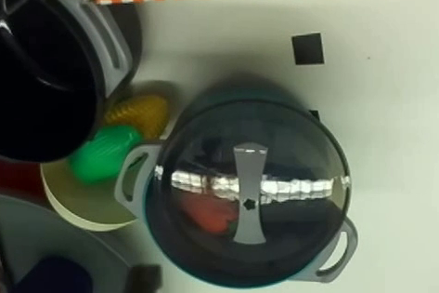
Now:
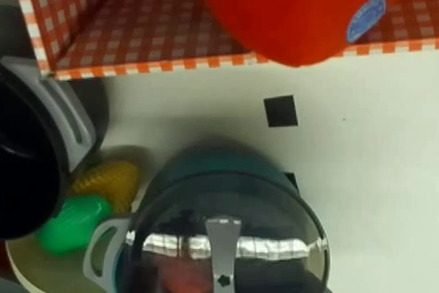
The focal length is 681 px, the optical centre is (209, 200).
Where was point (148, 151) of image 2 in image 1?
[177, 86]
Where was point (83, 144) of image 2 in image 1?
[119, 70]
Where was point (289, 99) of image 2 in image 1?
[316, 37]
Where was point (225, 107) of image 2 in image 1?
[254, 43]
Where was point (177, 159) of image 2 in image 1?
[206, 93]
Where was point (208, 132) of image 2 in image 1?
[236, 69]
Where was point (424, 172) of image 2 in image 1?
out of view
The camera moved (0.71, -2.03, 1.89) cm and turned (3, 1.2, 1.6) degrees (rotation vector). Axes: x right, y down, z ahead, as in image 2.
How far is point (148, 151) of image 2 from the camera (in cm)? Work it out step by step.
Match in image 1: (177, 86)
Lens distortion: small
With the camera's turn undone = (177, 86) rotated by (-3, -1.2, -1.6) degrees = (160, 123)
Disparity in y = 123 − 151 = -28 px
Pixels from centre = 123 − 200 = -77 px
Depth = (focal length × move down − pixels from centre × move ahead) / disparity = (681 × (-2.03) − (-77) × 1.89) / (-28) = (-1382.43 − (-145.53)) / (-28) = -1236.9 / (-28) = 44.2 cm
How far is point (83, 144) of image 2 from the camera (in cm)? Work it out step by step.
Match in image 1: (119, 70)
Lens distortion: small
With the camera's turn undone = (119, 70) rotated by (-3, -1.2, -1.6) degrees = (102, 109)
Disparity in y = 109 − 144 = -35 px
Pixels from centre = 109 − 200 = -91 px
Depth = (focal length × move down − pixels from centre × move ahead) / disparity = (681 × (-2.03) − (-91) × 1.89) / (-35) = (-1382.43 − (-171.99)) / (-35) = -1210.44 / (-35) = 34.6 cm
